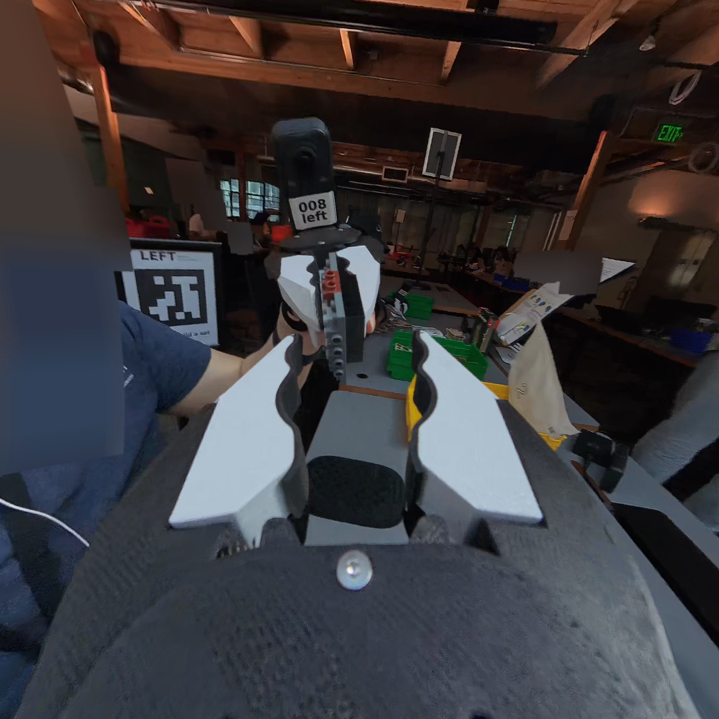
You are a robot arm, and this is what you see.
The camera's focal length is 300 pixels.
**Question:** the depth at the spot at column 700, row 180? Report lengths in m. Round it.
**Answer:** approximately 4.7 meters

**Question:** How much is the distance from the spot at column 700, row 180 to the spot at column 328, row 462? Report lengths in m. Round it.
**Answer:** approximately 7.4 meters

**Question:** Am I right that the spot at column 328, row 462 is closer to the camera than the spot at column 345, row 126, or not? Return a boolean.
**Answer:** true

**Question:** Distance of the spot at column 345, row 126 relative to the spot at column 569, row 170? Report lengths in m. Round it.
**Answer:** approximately 3.4 meters

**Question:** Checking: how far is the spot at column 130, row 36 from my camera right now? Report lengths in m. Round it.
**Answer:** approximately 4.3 meters

